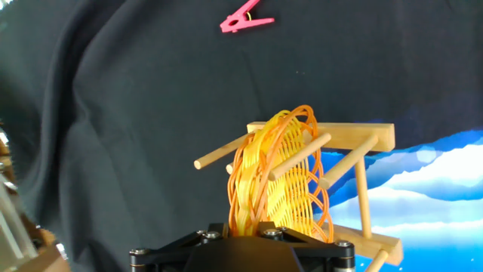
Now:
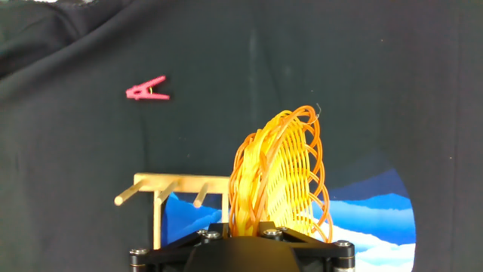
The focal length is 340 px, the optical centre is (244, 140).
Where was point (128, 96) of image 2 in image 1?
[224, 30]
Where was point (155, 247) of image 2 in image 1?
hidden
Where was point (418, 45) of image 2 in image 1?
out of view
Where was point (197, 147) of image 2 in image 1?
[320, 79]
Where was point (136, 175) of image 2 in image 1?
[248, 125]
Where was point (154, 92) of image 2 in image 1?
[253, 17]
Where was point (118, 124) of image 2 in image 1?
[219, 67]
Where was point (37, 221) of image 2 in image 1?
[161, 185]
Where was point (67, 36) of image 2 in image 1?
out of view
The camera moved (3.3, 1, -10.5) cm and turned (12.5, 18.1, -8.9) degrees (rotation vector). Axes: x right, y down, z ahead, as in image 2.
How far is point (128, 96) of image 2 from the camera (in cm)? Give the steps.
In image 1: (224, 30)
Lens distortion: small
With the camera's turn undone = (224, 30) rotated by (-12.5, -18.1, 8.9) degrees = (126, 93)
Shift in y = 93 − 96 = -3 px, too small to triangulate
Depth ≈ 46.4 cm
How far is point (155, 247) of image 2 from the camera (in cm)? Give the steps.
In image 1: hidden, so can't triangulate
Depth ≈ 48.2 cm
